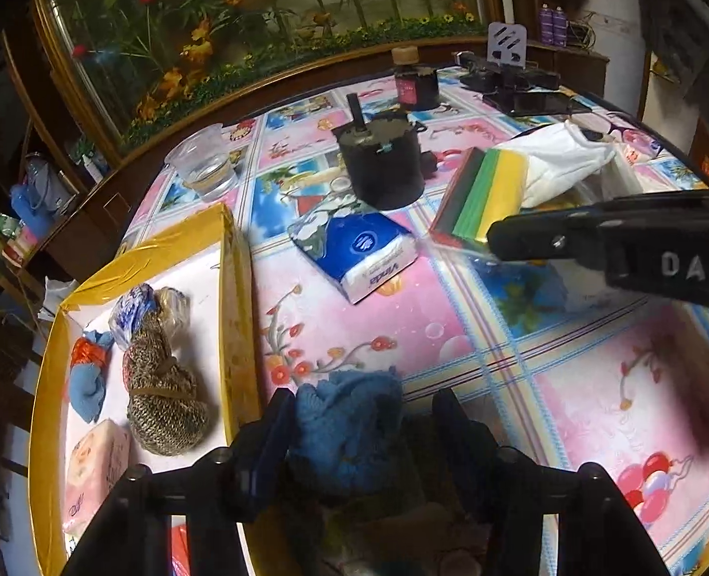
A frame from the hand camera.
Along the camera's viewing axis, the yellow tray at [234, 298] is 17.0 centimetres out.
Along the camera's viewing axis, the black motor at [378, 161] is 19.8 centimetres out.
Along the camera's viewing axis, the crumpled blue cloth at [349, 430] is 10.3 centimetres out.
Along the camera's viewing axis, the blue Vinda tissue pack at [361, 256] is 17.4 centimetres out.
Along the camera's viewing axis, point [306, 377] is 16.2 centimetres out.
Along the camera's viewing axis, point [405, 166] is 20.7 centimetres out.
